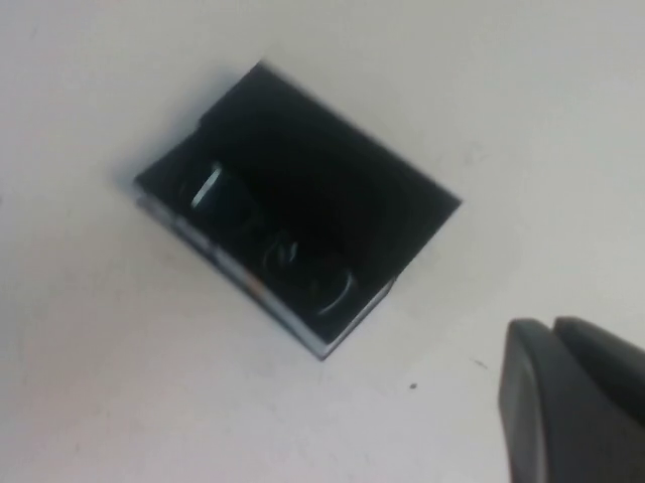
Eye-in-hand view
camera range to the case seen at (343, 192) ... 383 mm.
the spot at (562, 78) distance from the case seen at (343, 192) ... 229 mm.
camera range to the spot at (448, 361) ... 391 mm.
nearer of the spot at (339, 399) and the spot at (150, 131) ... The spot at (339, 399).
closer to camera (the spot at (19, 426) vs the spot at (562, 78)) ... The spot at (19, 426).
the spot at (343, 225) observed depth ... 376 mm.
